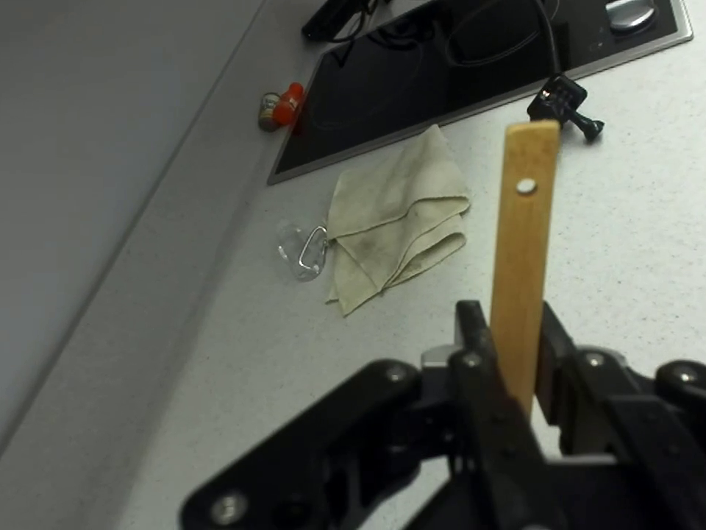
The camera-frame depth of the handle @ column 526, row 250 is 0.13 metres.
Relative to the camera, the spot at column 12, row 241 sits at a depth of 0.56 metres.
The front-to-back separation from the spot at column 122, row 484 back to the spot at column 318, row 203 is 0.10 metres.
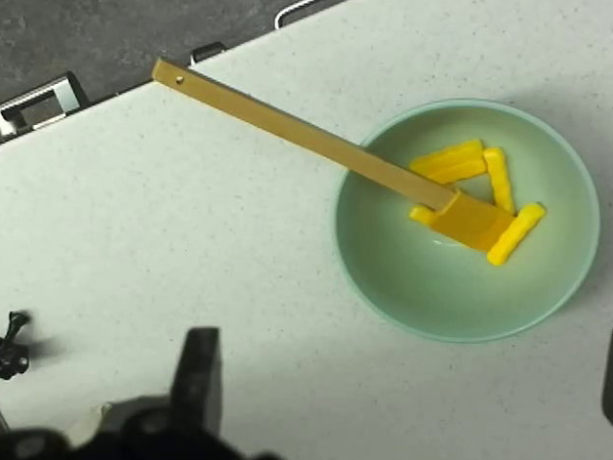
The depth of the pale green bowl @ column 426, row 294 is 0.51 metres.
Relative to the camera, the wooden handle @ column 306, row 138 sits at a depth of 0.42 metres.
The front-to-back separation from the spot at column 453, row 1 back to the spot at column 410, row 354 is 0.12 metres.
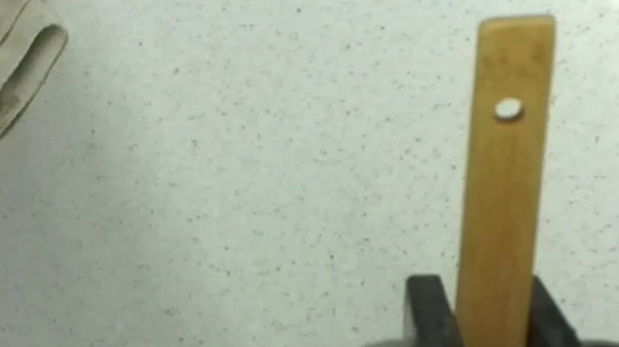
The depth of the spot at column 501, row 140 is 0.13 metres.
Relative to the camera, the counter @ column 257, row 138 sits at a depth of 0.37 metres.
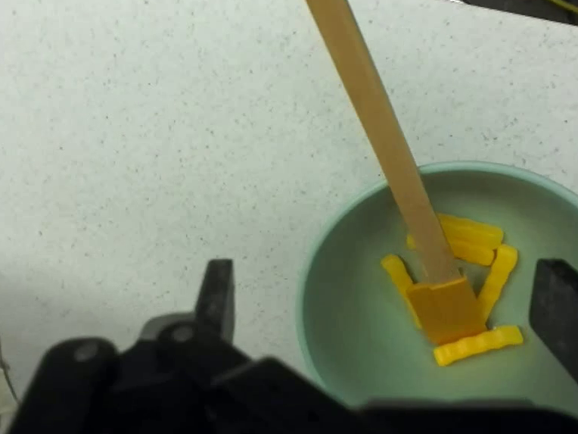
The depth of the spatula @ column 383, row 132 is 0.23 metres.
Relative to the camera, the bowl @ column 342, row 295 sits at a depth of 0.32 metres.
